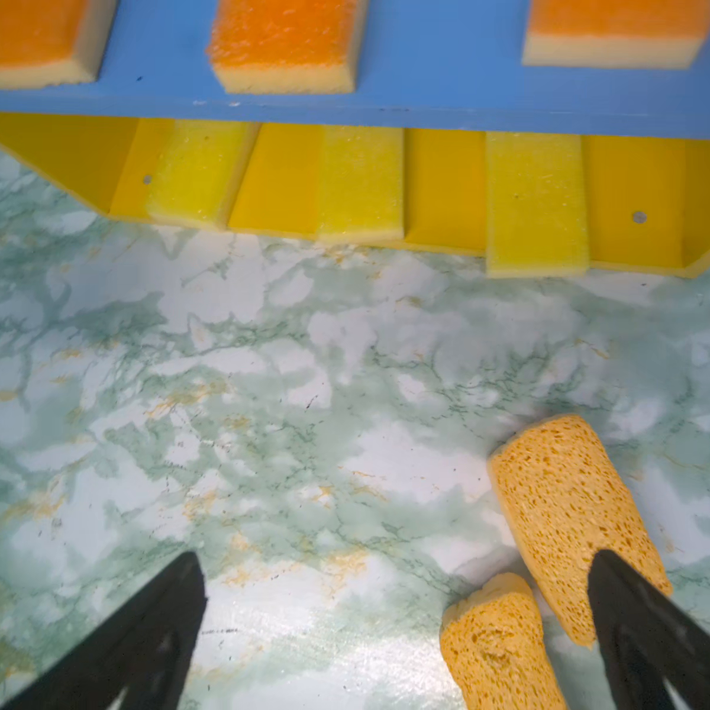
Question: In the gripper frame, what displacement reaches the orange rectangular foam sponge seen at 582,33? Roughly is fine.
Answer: 8cm to the right, 12cm up, 15cm forward.

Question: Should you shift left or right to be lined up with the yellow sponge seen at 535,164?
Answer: Right.

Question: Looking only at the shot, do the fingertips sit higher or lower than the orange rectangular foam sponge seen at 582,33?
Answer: Lower.

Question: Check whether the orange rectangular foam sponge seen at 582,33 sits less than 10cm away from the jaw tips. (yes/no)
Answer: No.

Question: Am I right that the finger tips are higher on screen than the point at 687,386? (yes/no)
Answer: No.

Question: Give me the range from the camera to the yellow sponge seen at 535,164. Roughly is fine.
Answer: 30cm.

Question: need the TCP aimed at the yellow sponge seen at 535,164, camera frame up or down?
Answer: Up.

